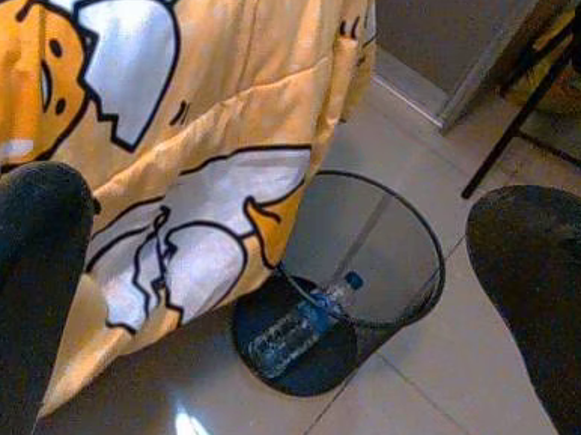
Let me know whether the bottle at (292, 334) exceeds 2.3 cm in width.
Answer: yes
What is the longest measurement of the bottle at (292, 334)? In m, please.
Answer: 0.206 m
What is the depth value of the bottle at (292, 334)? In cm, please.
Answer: 88.5 cm
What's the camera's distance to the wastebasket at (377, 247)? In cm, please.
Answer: 89.4 cm
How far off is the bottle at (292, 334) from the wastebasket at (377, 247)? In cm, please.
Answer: 17.7 cm
